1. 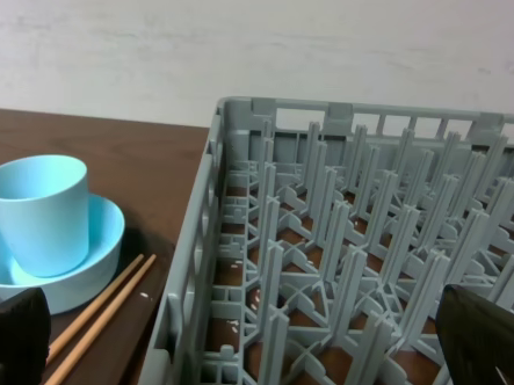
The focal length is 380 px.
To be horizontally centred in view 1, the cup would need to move right.
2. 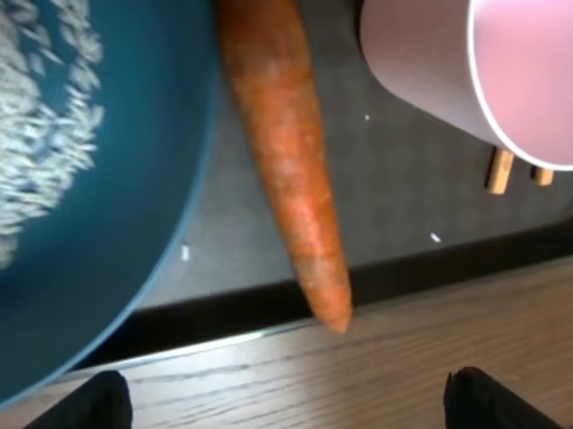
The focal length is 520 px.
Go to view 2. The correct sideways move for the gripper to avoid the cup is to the left.
